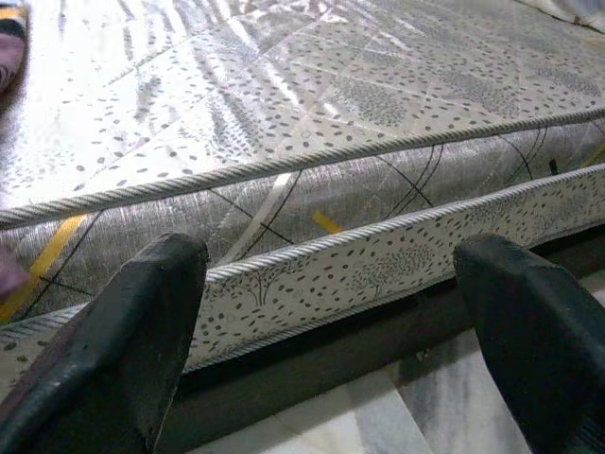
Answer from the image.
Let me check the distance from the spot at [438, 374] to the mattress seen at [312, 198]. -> 0.501 metres
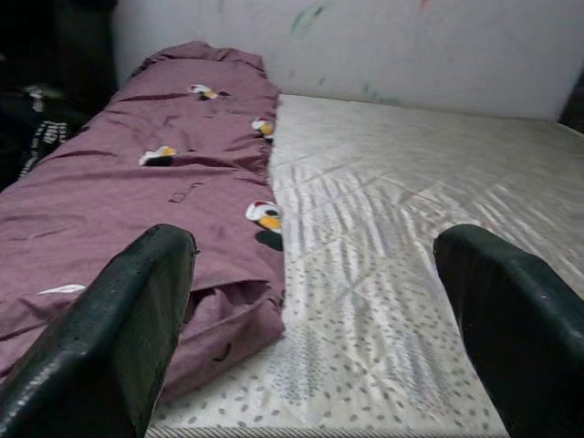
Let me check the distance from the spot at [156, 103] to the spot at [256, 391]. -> 0.932 metres
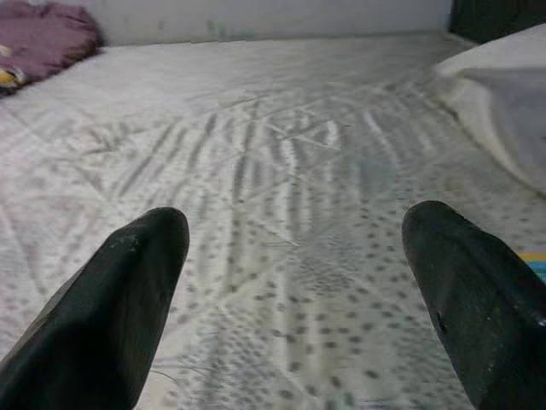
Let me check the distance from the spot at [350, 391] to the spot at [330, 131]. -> 0.421 metres
